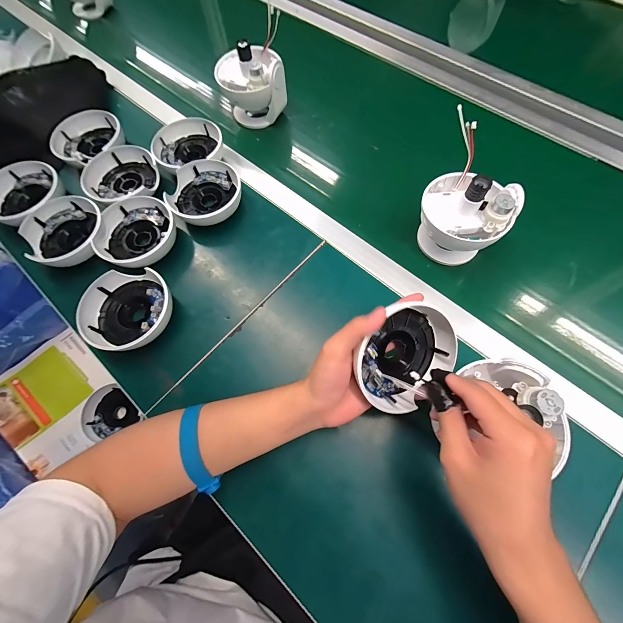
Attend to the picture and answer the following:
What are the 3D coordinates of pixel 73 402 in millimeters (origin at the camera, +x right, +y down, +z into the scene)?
(-504, 195, 623)

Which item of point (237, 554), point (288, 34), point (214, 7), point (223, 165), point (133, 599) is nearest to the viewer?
point (133, 599)

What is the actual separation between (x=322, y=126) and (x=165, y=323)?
1.541ft

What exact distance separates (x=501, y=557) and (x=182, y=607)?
328mm

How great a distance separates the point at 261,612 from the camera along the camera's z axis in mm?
351

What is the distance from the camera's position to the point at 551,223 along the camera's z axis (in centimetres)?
74.8

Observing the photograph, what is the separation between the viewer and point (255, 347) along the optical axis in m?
0.401

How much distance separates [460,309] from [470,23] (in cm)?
88.9

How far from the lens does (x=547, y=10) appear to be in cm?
108.1

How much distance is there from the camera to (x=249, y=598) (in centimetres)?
37.3

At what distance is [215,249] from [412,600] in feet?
1.666

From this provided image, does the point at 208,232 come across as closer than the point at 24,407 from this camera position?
Yes

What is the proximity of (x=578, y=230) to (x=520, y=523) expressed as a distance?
79.9cm

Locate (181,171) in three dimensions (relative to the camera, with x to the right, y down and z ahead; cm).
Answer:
(-21.0, -22.5, 47.6)

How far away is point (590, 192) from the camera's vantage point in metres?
0.666

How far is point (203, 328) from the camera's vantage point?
41.2 centimetres

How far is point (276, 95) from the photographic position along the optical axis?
52.4cm

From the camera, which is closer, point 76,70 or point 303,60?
point 76,70

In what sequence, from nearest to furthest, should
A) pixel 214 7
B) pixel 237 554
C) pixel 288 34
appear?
1. pixel 237 554
2. pixel 288 34
3. pixel 214 7

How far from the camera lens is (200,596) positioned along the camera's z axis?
13.78 inches

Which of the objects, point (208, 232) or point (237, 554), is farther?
point (208, 232)

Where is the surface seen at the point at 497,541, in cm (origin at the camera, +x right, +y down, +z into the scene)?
(12.8, 15.9, 19.6)

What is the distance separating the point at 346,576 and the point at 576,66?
1805 millimetres
